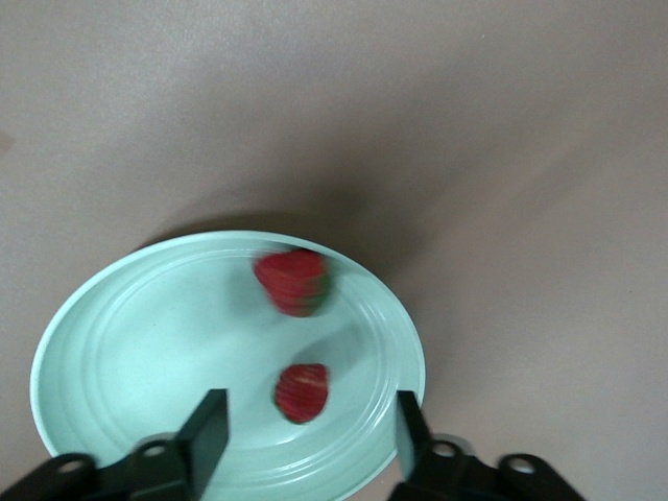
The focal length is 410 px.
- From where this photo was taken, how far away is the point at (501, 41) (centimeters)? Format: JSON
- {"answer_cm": 18.4}
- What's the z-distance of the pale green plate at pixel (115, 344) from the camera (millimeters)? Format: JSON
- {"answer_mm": 207}
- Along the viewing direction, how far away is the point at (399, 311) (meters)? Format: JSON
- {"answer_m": 0.207}
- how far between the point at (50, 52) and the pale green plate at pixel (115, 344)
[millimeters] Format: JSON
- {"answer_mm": 136}
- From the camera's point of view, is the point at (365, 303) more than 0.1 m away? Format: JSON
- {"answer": true}
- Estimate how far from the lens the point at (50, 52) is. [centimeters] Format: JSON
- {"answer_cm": 16.1}
